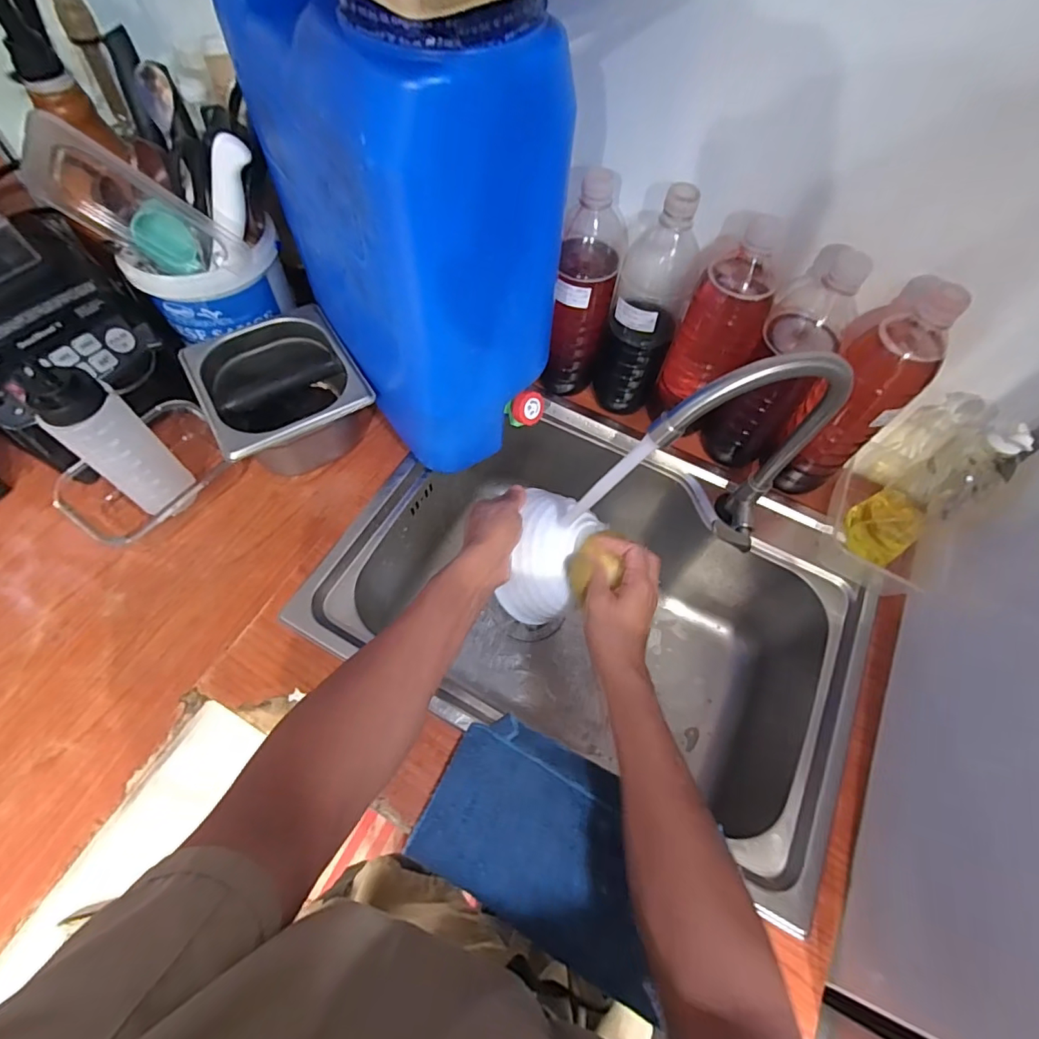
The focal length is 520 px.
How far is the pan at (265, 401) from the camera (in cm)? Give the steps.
Endpoints: (251, 326), (317, 469)
True size ≈ 18.3 cm
Apparent size = √((317 - 251)² + (469 - 326)²) = 157 px
Distance from the camera = focal length · true size / apparent size = 520 · 18.3 / 157 = 60.6 cm
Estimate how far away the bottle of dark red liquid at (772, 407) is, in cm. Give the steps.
Endpoints: (860, 251), (717, 464)
True size ≈ 27.4 cm
Apparent size = √((860 - 717)² + (464 - 251)²) = 257 px
Distance from the camera = focal length · true size / apparent size = 520 · 27.4 / 257 = 55.4 cm
